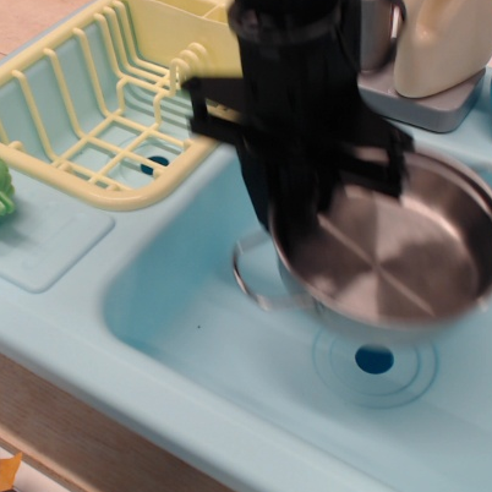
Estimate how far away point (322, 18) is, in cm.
25.6
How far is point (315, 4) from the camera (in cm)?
25.3
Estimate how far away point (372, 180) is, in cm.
29.2
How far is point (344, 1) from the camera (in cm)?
27.3
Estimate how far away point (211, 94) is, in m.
0.31
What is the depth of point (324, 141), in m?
0.28
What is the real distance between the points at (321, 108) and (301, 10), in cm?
4.7
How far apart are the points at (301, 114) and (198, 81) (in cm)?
5.8
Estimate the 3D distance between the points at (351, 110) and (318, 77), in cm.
2.4
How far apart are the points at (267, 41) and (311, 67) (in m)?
0.02
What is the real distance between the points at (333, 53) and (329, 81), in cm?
1.1
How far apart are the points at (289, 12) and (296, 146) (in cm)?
7.1
